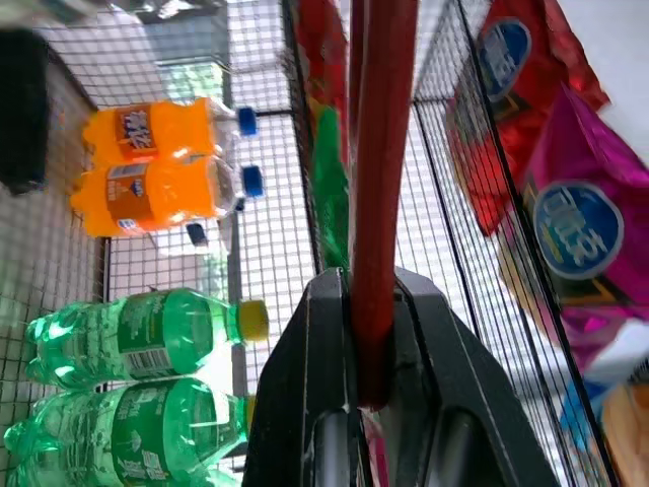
(1) Which would need a smaller patch of clear table to be put down, the cap seen at [254, 315] or the bottle seen at [160, 334]?
a. the bottle
b. the cap
Solution: b. the cap
(2) Does the bottle seen at [160, 334] need a bigger clear spot on the shelf than the cap seen at [254, 315] before the robot sets it down?
a. no
b. yes
Solution: b. yes
